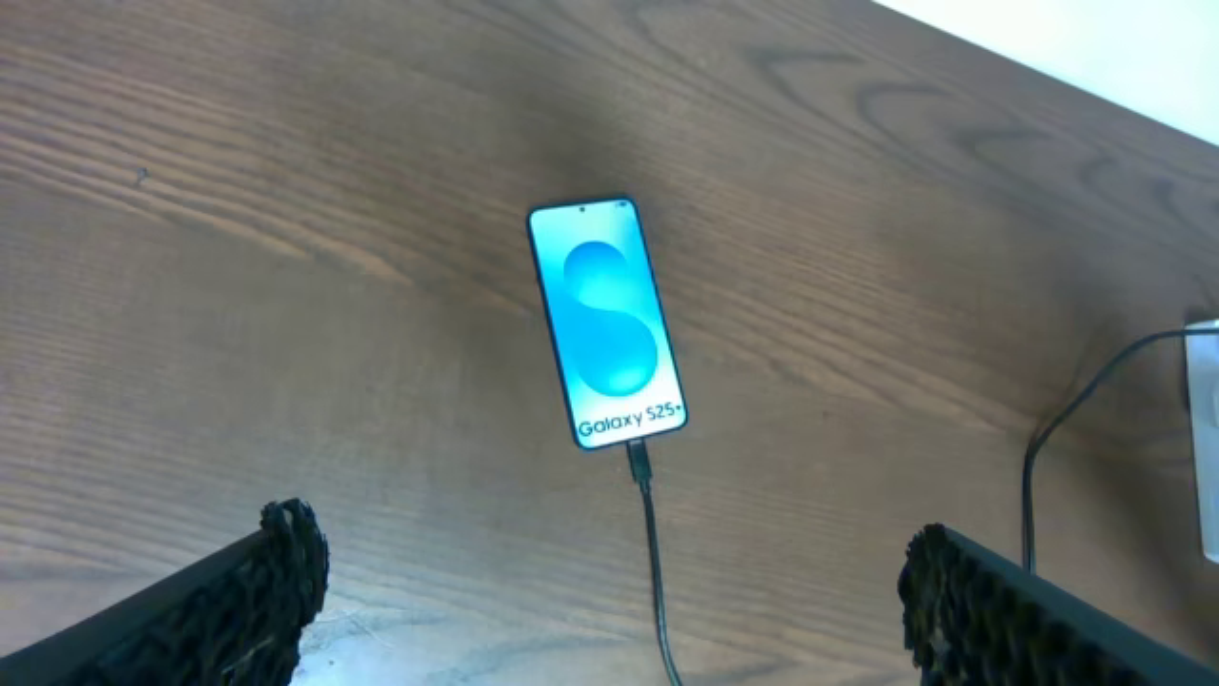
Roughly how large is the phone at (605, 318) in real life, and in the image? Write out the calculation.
Actual size ≈ 15.6 cm
Endpoints: (578, 202), (633, 438)
Size in pixels = sqrt((633 - 578)^2 + (438 - 202)^2) = 242 px
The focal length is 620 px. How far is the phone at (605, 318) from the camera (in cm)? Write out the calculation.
Depth = focal length * actual size / size in pixels = 620 * 15.6 / 242 = 40.0 cm
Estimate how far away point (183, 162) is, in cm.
35.3
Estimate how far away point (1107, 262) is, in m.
0.55
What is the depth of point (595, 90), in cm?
43.8
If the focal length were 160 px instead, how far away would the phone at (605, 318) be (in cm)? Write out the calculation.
Depth = focal length * actual size / size in pixels = 160 * 15.6 / 242 = 10.3 cm
